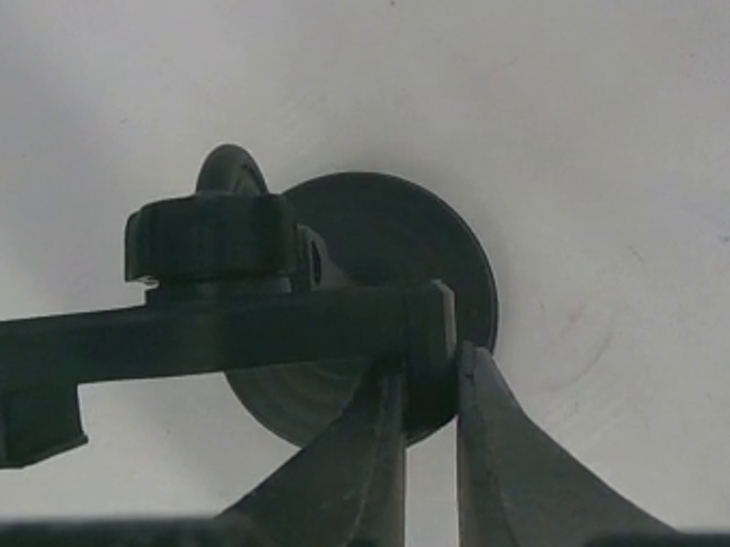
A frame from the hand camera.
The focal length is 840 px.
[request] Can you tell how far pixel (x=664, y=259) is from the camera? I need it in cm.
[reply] 32.8 cm or so.
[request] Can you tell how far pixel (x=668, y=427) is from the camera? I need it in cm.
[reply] 31.9 cm or so.
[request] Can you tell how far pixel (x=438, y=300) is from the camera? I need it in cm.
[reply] 13.5 cm or so.
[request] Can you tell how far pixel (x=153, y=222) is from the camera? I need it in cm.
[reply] 13.8 cm or so.
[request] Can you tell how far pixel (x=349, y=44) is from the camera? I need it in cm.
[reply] 35.3 cm or so.
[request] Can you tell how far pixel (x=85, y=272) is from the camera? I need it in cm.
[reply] 35.3 cm or so.
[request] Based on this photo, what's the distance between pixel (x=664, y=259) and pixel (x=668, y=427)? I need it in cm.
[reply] Straight line: 6.6 cm.
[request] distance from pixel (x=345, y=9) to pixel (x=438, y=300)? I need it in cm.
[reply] Close to 24.9 cm.
